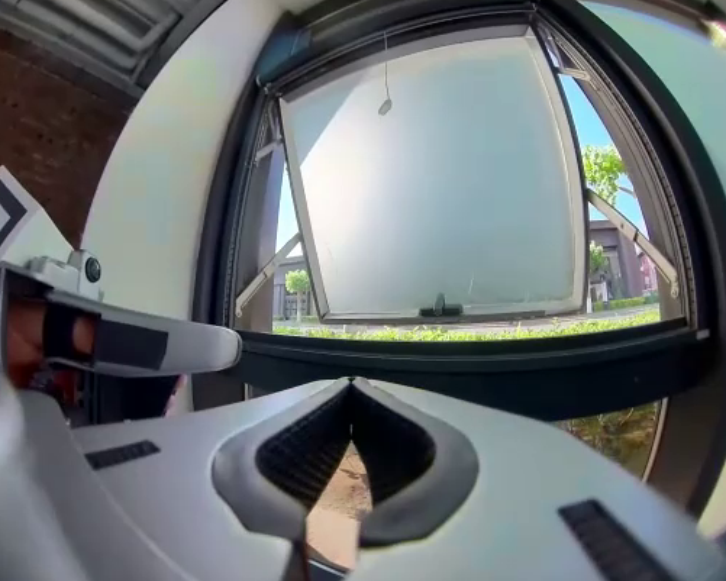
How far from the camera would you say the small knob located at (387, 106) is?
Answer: 0.49m.
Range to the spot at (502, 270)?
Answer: About 0.52m from the camera.
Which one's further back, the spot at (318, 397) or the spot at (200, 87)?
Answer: The spot at (200, 87) is the farther one.
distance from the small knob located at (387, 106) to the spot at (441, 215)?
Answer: It comes to 0.35m.
